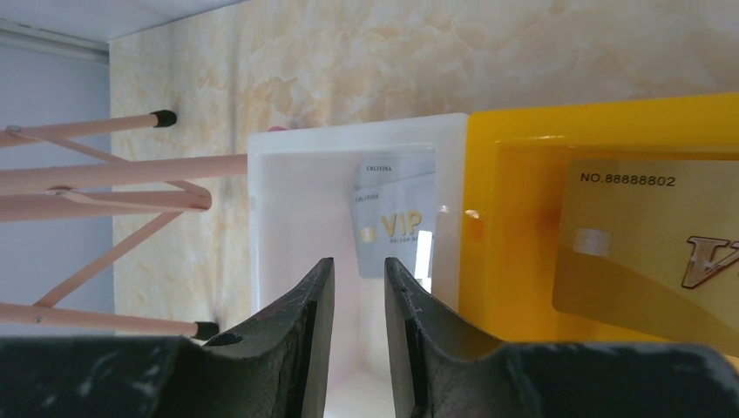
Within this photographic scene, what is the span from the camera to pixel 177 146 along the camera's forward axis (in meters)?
0.44

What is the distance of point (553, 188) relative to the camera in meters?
0.14

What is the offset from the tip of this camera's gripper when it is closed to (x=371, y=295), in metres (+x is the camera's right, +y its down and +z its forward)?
(0.005, 0.034, 0.096)

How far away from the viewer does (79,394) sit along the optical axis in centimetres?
3.0

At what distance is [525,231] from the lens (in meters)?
0.13

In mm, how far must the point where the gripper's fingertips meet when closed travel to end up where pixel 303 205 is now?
72

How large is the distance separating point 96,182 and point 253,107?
14.8cm

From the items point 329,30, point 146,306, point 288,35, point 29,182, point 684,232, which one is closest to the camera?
point 684,232

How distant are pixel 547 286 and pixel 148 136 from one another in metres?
0.52

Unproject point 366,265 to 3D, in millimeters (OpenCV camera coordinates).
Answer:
(-2, 33, 236)

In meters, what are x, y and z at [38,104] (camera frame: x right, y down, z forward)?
(-0.514, -0.167, 0.578)

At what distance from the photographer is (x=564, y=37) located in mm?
163

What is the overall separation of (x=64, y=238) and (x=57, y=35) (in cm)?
32.5

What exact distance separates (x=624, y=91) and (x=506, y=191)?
83 mm

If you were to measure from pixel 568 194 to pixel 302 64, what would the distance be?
0.22 m

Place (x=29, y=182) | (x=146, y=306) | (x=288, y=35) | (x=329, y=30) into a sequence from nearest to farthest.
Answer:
(x=29, y=182)
(x=329, y=30)
(x=288, y=35)
(x=146, y=306)

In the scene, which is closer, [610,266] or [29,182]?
[610,266]

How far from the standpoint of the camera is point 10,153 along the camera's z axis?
1.864 ft

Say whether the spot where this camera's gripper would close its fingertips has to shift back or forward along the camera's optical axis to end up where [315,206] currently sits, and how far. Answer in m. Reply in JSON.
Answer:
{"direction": "forward", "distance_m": 0.066}

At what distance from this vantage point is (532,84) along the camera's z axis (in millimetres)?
174

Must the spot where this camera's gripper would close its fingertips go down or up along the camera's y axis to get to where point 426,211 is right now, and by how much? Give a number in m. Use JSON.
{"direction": "up", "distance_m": 0.021}

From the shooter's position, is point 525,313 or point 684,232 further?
point 525,313

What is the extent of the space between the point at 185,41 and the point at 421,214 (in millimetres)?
357

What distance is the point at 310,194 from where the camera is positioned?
0.21 metres

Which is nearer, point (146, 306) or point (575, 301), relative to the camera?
point (575, 301)

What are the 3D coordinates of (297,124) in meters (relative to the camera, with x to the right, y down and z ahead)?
(-0.055, -0.067, 0.289)

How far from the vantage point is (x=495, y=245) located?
114mm
